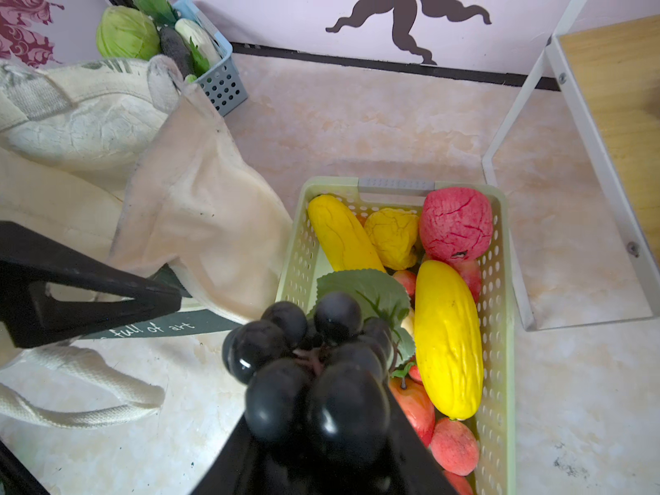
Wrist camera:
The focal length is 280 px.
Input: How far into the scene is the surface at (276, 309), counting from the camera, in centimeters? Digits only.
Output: 10.1
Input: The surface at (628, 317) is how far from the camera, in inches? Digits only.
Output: 11.5
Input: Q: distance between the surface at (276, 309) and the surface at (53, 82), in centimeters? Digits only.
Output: 30.9
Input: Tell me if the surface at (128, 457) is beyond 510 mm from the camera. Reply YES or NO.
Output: NO
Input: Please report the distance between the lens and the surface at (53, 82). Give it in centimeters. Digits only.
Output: 23.4
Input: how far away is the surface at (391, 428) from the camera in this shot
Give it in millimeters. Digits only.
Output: 70
